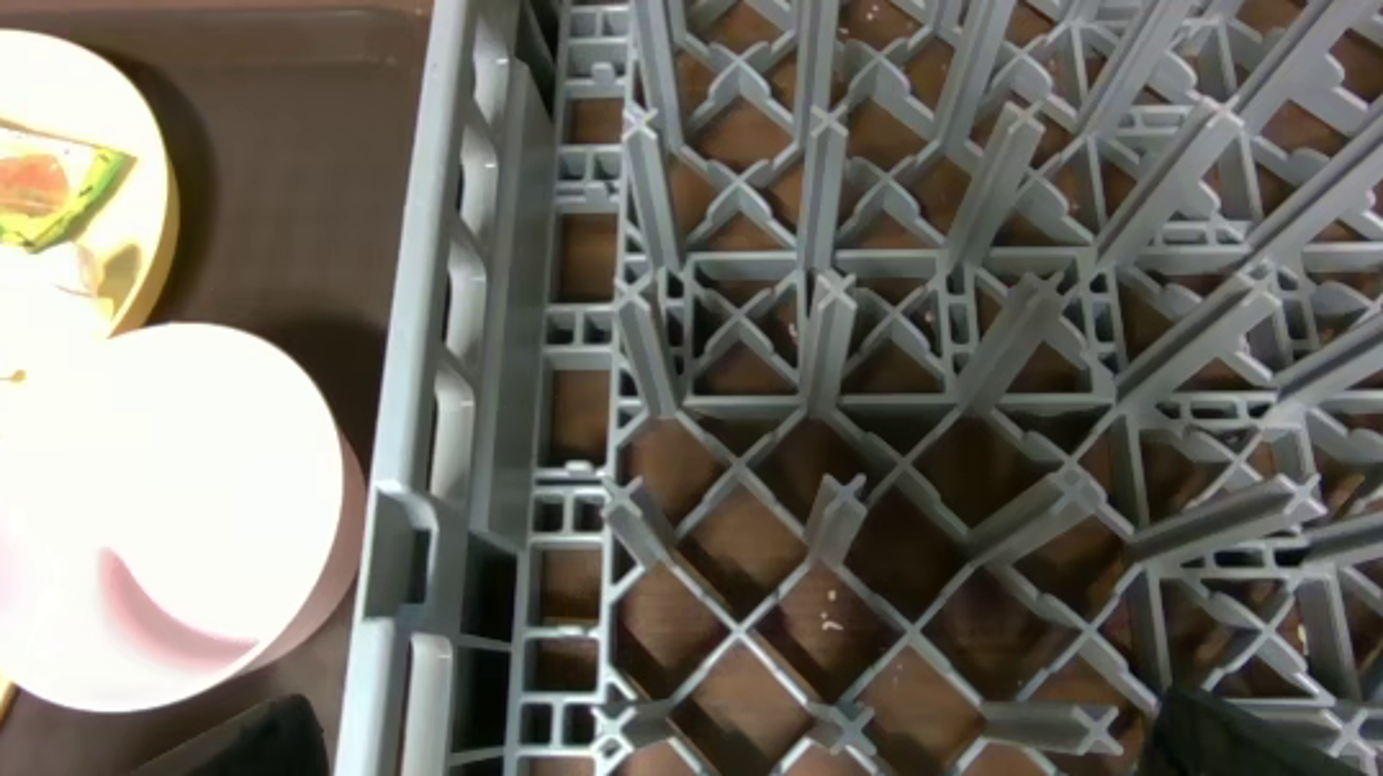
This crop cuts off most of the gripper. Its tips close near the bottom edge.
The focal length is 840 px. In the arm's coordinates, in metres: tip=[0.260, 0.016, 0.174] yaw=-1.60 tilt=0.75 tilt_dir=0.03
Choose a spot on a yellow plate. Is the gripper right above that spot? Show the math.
Yellow plate: pixel (26, 78)
Spot straight below the gripper: (749, 743)
Gap right in the image ≈ -0.292 m
Gap up in the image ≈ 0.252 m
Image right, in the arm's axes = (cos(yaw), sin(yaw)) = (cos(-1.60), sin(-1.60)) = (-0.029, -1.000)
Image up, in the arm's axes = (-sin(yaw), cos(yaw)) = (1.000, -0.029)
Move = gap right × image right + gap up × image up = -0.292 × (-0.029, -1.000) + 0.252 × (1.000, -0.029) = (0.260, 0.285) m
New position = tip + move = (0.260, 0.016) + (0.260, 0.285) = (0.520, 0.301) m
Distance to move = √(0.260² + 0.285²) = 0.386 m
Lined up (within 0.02 m)? 0.386 ≥ 0.02, so no
